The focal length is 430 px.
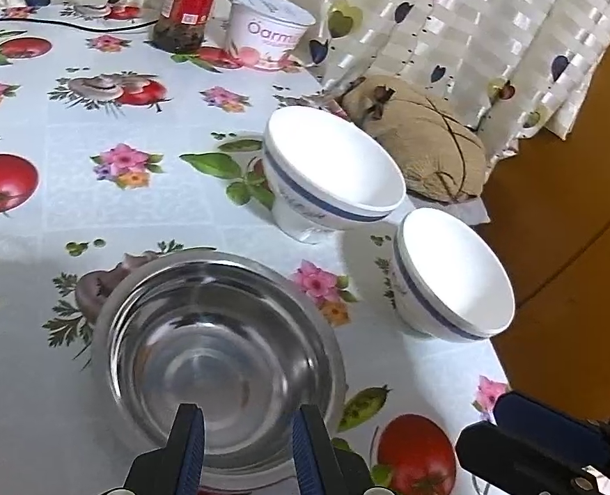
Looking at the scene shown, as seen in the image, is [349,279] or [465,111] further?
[465,111]

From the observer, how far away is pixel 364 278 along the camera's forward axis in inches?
13.32

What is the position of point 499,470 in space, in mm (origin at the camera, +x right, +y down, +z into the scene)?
(70, 72, 122)

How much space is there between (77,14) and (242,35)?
24.4 cm

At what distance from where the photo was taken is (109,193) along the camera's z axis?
28.5cm

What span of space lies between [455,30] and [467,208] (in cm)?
38.6

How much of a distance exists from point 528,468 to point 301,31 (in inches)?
20.88

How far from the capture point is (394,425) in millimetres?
260

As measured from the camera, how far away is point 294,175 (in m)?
0.268

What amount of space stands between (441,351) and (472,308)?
47 mm

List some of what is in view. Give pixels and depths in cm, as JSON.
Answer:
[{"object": "red-lidded jar", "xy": [192, 3], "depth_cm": 43.6}, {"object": "steel bowl", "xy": [220, 358], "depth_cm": 23.8}, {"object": "yogurt tub", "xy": [272, 27], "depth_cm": 48.2}]

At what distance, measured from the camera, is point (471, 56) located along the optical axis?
851 millimetres

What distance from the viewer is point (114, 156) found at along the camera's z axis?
0.313 metres

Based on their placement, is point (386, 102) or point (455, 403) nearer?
point (455, 403)

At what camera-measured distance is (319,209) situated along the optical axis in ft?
0.909

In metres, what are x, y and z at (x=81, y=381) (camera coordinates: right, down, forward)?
(-0.115, 0.068, 0.193)

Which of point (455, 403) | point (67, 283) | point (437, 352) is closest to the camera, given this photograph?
point (67, 283)

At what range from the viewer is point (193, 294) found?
22.8 cm
